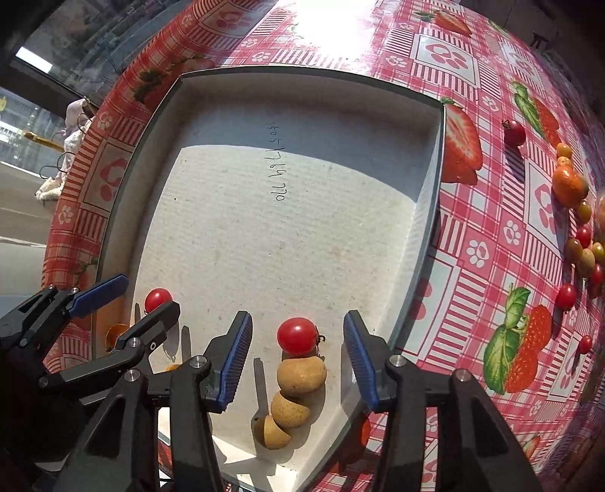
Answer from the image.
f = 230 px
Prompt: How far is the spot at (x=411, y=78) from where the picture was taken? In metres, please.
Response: 0.138 metres

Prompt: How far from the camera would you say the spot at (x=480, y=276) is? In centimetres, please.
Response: 12.1 centimetres

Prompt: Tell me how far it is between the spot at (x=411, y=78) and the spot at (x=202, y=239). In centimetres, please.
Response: 21.9 centimetres

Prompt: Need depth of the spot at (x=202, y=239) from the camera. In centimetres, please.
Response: 15.5 centimetres

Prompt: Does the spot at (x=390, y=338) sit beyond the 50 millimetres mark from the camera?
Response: yes

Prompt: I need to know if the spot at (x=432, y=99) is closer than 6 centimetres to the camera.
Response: no

